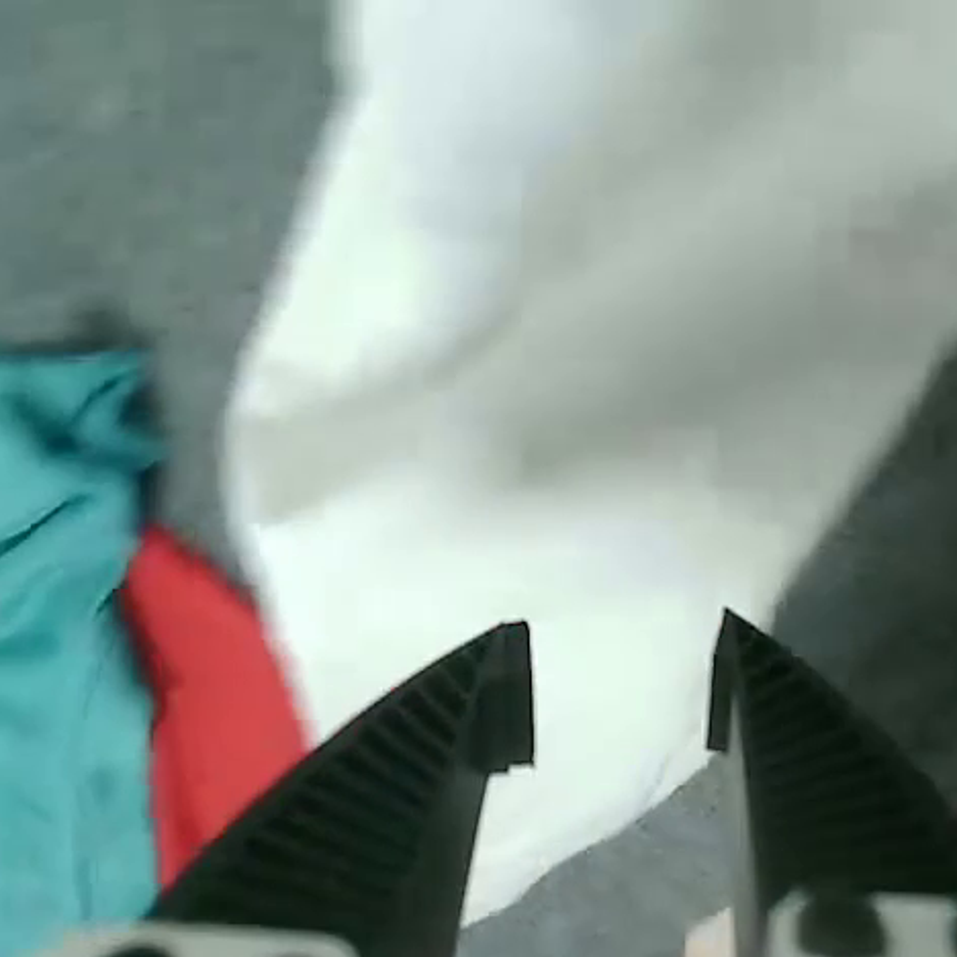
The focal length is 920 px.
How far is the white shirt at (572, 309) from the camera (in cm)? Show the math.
Actual span ≈ 14.8 cm
Opposite edges: (319, 150), (855, 488)
Span in the image = √((855 - 319)² + (488 - 150)²) = 634 px
Distance = focal length × actual span / span in the image = 920 × 14.8 / 634 = 21.5 cm
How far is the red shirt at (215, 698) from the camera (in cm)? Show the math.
Actual span ≈ 3.8 cm
Opposite edges: (154, 707), (292, 688)
Span in the image = √((292 - 154)² + (707 - 688)²) = 139 px
Distance = focal length × actual span / span in the image = 920 × 3.8 / 139 = 25.2 cm
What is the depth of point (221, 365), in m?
0.230
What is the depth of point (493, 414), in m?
0.221
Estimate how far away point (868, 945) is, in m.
0.072
